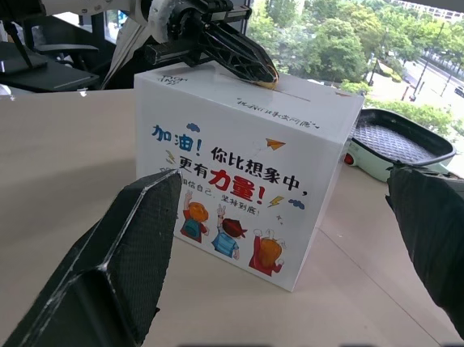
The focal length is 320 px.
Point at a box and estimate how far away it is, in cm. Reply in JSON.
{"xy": [257, 152], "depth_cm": 23.5}
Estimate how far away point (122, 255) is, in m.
0.063
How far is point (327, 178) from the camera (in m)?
0.216
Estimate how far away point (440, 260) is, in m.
0.074
